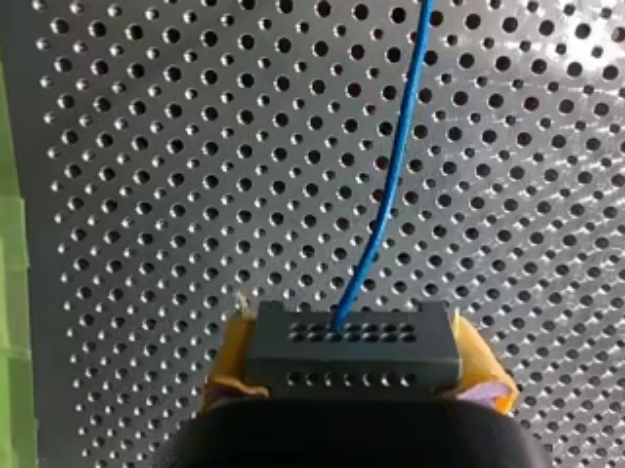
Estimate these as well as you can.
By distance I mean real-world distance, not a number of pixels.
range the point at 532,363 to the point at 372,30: 0.239m.
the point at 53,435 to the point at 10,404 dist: 0.037m.
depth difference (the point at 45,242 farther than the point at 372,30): 0.054m.
